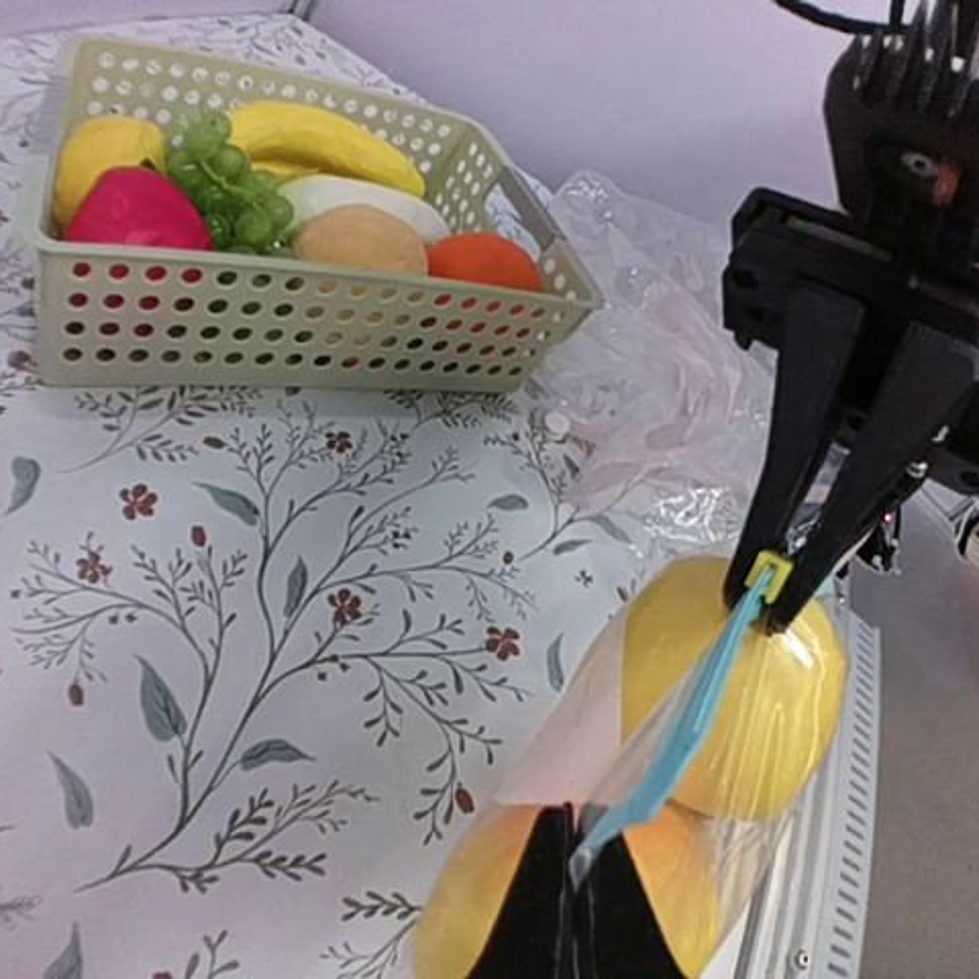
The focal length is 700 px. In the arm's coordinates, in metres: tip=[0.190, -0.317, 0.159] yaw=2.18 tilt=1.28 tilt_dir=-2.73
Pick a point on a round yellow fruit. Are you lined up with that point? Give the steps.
Round yellow fruit: at (776, 723)
Where the gripper would land if lowered vertically: (314, 916)
Gap right in the picture: about 0.069 m
Gap up in the picture: about 0.039 m
Picture right, in the arm's axes = (cos(yaw), sin(yaw)) = (cos(2.18), sin(2.18)) = (-0.572, 0.820)
Picture up, in the arm's axes = (-sin(yaw), cos(yaw)) = (-0.820, -0.572)
Move = gap right * picture right + gap up * picture up = 0.069 * (-0.572, 0.820) + 0.039 * (-0.820, -0.572) = (-0.071, 0.034) m
Target = tip + move = (0.190, -0.317) + (-0.071, 0.034) = (0.119, -0.283) m
Length of the move = sqrt((-0.071)^2 + 0.034^2) = 0.079 m
Lined up (within 0.02 m)? 0.079 >= 0.02, so no
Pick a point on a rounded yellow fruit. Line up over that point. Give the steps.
Rounded yellow fruit: at (100, 143)
Where the gripper would land if lowered vertically: (314, 916)
Gap right in the picture: about -0.212 m
Gap up in the picture: about 0.271 m
Picture right, in the arm's axes = (cos(yaw), sin(yaw)) = (cos(2.18), sin(2.18)) = (-0.572, 0.820)
Picture up, in the arm's axes = (-sin(yaw), cos(yaw)) = (-0.820, -0.572)
Move = gap right * picture right + gap up * picture up = -0.212 * (-0.572, 0.820) + 0.271 * (-0.820, -0.572) = (-0.101, -0.329) m
Target = tip + move = (0.190, -0.317) + (-0.101, -0.329) = (0.089, -0.646) m
Length of the move = sqrt((-0.101)^2 + (-0.329)^2) = 0.344 m
Lined up to begin with (within 0.02 m)? 0.344 >= 0.02, so no
